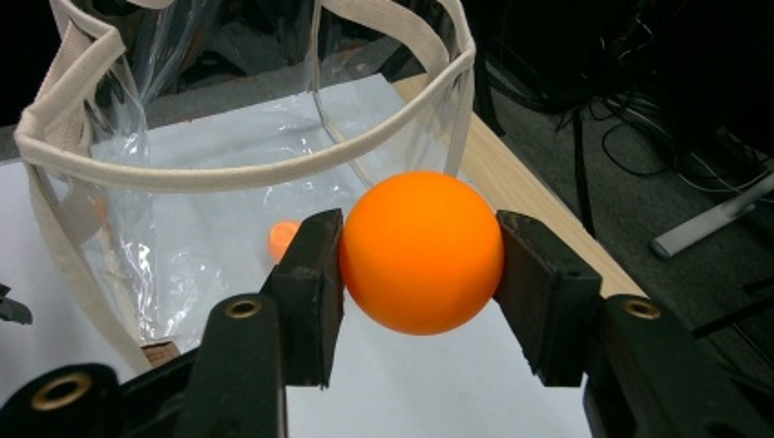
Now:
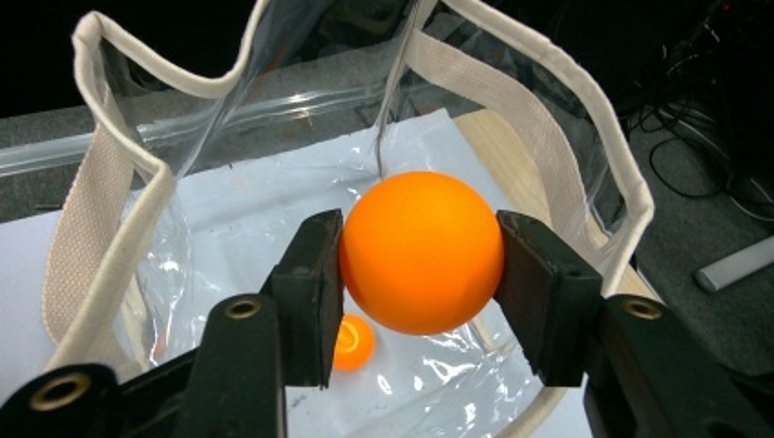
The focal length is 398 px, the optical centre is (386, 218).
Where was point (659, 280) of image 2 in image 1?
[619, 251]
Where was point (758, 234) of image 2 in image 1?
[705, 204]
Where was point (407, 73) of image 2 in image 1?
[325, 13]
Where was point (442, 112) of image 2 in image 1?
[379, 75]
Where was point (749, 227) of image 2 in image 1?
[697, 198]
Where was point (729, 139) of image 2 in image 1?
[671, 121]
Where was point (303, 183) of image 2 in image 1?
[254, 132]
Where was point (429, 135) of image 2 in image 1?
[367, 93]
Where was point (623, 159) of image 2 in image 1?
[464, 28]
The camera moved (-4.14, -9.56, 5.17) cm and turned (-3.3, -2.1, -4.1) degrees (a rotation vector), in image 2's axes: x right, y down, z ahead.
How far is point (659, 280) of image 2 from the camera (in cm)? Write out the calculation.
Match in image 1: (619, 251)
Lens distortion: small
Corrected for the turn = (619, 251) rotated by (3.3, 2.1, 4.1) degrees = (636, 246)
Shift in y = 246 - 280 = -34 px
Pixels from centre = 246 - 218 = 28 px
Depth = (focal length · move down - pixels from centre · move ahead) / shift = (398 · (-9.56) - 28 · 5.17) / (-34) = (-3804.88 - 144.76) / (-34) = -3949.64 / (-34) = 116.2 cm
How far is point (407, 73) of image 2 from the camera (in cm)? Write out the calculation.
Match in image 1: (325, 13)
Lens distortion: small
Corrected for the turn = (325, 13) rotated by (3.3, 2.1, 4.1) degrees = (354, -19)
Shift in y = -19 - 73 = -92 px
Pixels from centre = -19 - 218 = -237 px
Depth = (focal length · move down - pixels from centre · move ahead) / shift = (398 · (-9.56) - (-237) · 5.17) / (-92) = (-3804.88 - (-1225.29)) / (-92) = -2579.59 / (-92) = 28.0 cm
